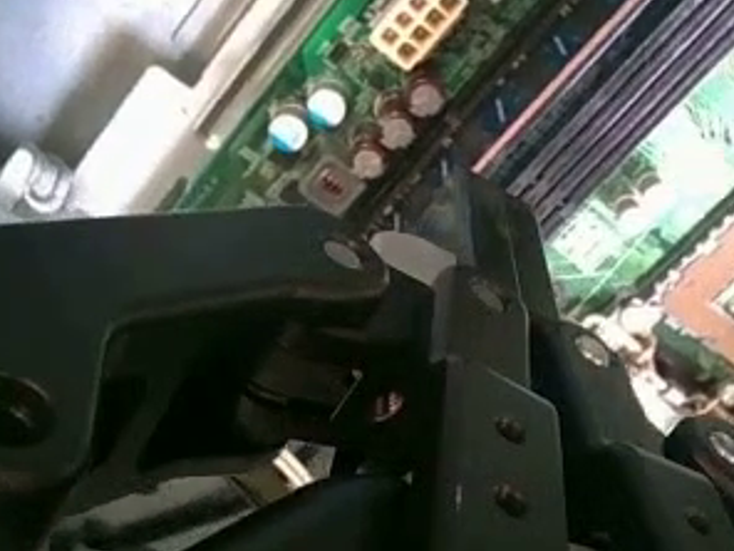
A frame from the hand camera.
Is it more than 8 cm from the camera to the surface at (x=678, y=3)? Answer yes or no.
yes
Seen from the camera, which is farther off, the surface at (x=705, y=462) or the surface at (x=145, y=75)?
surface at (x=145, y=75)
What's the camera depth reading for the surface at (x=38, y=214) in centimetres? No need to be exact. Digits only.
22
Depth reading at the surface at (x=668, y=408) in centimetres? No need to be exact. Digits only.
24
What's the distance to the surface at (x=658, y=328) from the camera position in centimetres? No need to be exact. Digits only.
23
